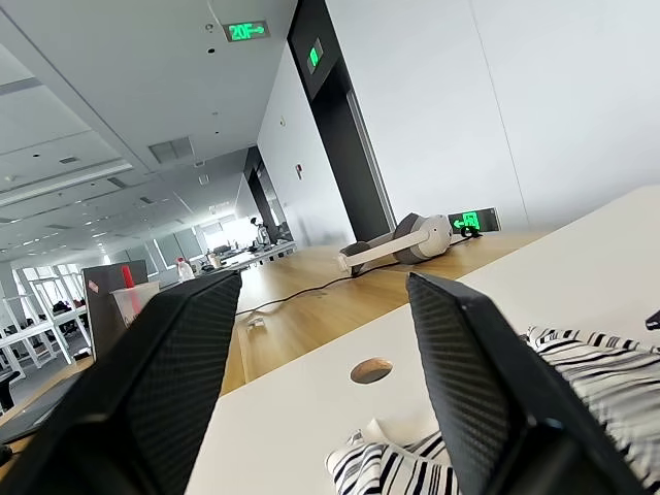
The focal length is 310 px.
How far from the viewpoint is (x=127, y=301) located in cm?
60.2

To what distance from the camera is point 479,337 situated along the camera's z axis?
0.06 metres

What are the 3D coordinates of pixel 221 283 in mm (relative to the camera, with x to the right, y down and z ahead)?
(-31, 5, 87)

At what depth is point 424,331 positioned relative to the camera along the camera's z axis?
89 millimetres

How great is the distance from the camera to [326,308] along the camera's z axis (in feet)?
2.13

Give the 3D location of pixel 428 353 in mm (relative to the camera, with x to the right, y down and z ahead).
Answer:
(27, 24, 86)

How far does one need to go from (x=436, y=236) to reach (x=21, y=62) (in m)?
2.66

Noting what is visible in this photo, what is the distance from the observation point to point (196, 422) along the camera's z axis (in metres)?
0.07

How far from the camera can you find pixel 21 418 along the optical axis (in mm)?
614

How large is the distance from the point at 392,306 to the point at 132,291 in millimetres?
494

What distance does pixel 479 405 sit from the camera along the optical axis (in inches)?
2.36

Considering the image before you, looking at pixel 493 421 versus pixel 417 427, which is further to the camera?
pixel 417 427

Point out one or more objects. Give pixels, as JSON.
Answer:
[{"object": "green sign", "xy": [245, 31]}]

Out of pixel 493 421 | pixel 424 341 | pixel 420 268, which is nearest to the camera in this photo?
pixel 493 421

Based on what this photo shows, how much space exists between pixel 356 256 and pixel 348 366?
0.40 m

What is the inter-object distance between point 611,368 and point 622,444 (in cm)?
7.0

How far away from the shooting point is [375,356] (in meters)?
0.38

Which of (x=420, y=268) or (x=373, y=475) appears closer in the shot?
(x=373, y=475)
